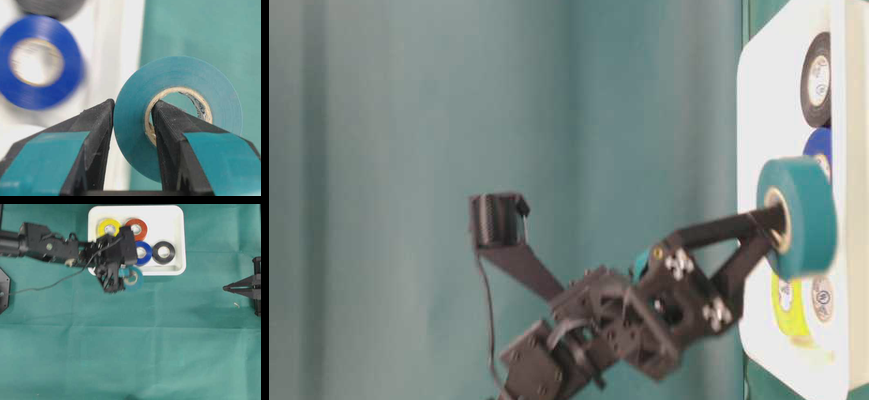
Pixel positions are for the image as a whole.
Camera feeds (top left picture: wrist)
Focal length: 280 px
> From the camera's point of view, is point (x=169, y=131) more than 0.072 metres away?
yes
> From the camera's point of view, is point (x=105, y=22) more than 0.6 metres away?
no
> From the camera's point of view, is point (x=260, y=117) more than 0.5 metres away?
no
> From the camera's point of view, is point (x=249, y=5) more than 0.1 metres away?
yes
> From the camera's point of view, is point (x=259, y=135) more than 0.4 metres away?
no
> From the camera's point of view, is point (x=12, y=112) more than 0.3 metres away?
no
